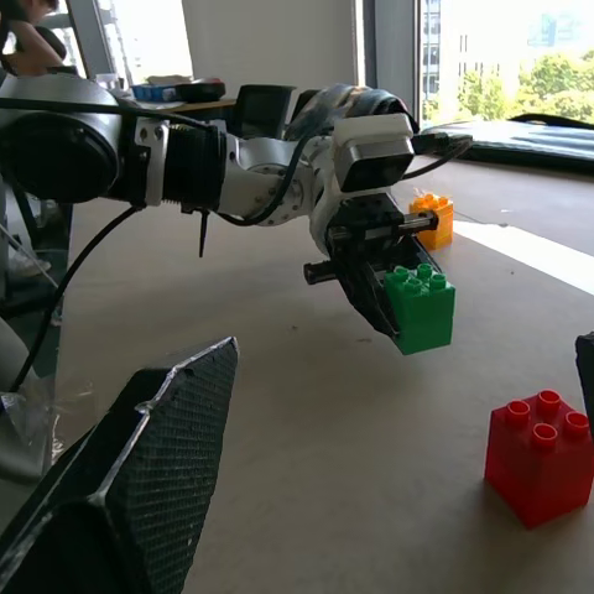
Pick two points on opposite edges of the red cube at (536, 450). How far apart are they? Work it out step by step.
Actual size ≈ 4.7 cm
Opposite edges: (514, 400), (565, 512)
Apparent size = √((565 - 514)² + (512 - 400)²) = 123 px
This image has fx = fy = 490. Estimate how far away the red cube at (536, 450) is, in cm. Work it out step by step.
Depth = focal length × actual size / apparent size = 490 × 4.7 / 123 = 18.7 cm
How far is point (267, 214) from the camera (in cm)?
37.9
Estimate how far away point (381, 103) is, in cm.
107.6
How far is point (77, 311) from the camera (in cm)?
35.7
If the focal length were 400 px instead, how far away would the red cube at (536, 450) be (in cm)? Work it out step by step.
Depth = focal length × actual size / apparent size = 400 × 4.7 / 123 = 15.3 cm
